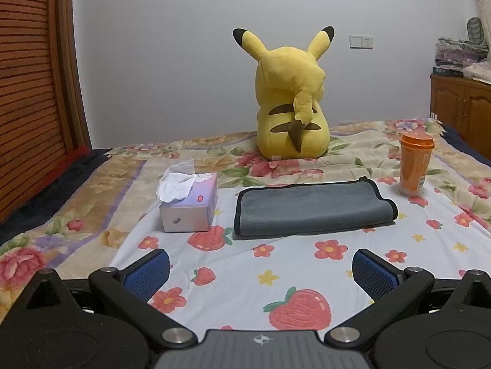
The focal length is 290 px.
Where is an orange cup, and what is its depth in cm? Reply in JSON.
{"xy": [416, 148], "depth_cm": 53.3}
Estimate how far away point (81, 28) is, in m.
1.47
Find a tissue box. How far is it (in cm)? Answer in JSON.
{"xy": [191, 213], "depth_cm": 49.9}
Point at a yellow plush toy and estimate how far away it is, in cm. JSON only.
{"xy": [293, 127], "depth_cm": 81.6}
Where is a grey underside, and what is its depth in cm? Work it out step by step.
Position in the image: (278, 212)
Opposite edges: (240, 215), (388, 202)
Size in the image = √((388 - 240)² + (215 - 202)²) = 149 px
Real size ≈ 28.4 cm
Depth = focal length · real size / size in the image = 290 · 28.4 / 149 = 55.3 cm
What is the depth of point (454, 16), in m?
1.54
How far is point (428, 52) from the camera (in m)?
1.69
